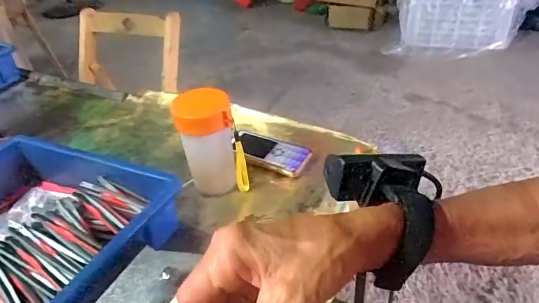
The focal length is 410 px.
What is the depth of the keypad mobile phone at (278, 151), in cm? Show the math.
Opposite edges: (237, 133), (311, 154)
Real size parallel to the image plane ≈ 11.2 cm
Apparent size = √((311 - 237)² + (154 - 133)²) = 77 px
Distance from the camera = focal length · real size / apparent size = 410 · 11.2 / 77 = 59.6 cm
